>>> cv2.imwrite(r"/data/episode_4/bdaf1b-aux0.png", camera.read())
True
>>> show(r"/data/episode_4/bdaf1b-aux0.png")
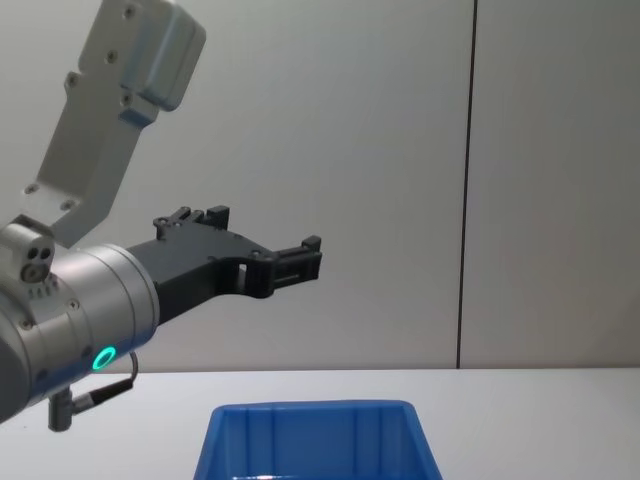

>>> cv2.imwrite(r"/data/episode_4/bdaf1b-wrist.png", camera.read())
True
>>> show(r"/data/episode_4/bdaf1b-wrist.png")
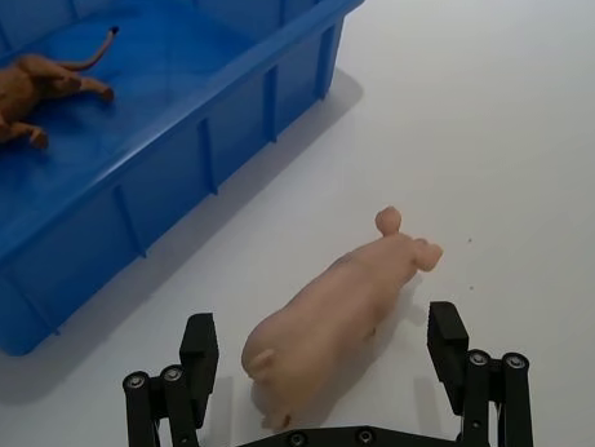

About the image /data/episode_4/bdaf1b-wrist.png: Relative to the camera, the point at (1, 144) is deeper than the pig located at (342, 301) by 0.085 metres.
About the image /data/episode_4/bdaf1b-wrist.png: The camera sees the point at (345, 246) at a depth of 0.246 metres.
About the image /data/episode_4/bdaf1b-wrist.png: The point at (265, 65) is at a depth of 0.214 metres.
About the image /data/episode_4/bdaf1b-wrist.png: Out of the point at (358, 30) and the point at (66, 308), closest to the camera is the point at (66, 308).
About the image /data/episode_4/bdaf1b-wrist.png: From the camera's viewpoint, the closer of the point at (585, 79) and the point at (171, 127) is the point at (171, 127).
